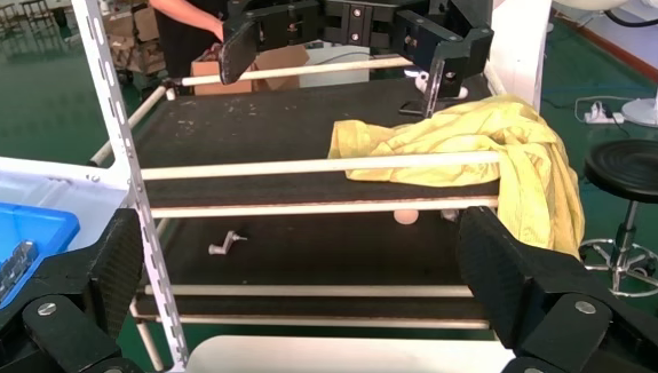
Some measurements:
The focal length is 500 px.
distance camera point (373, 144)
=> Estimated at 49.3 inches.
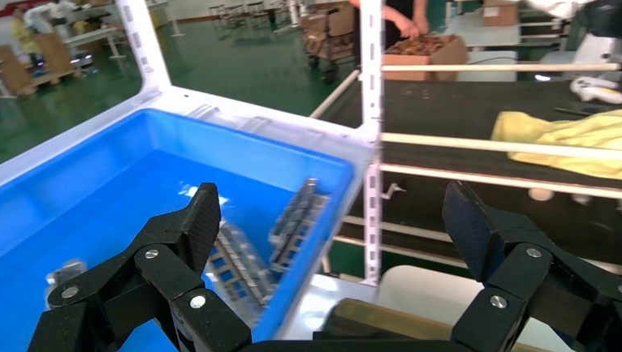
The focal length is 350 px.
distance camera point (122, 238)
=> Estimated at 17.1 inches.
